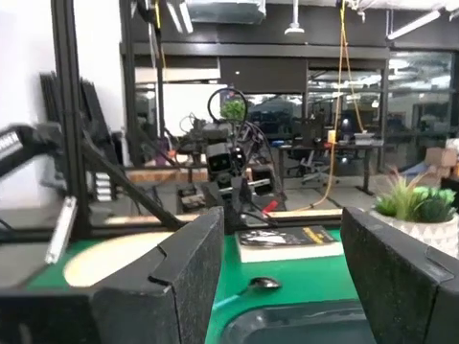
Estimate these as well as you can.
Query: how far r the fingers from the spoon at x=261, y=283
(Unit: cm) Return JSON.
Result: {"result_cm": 43.1}
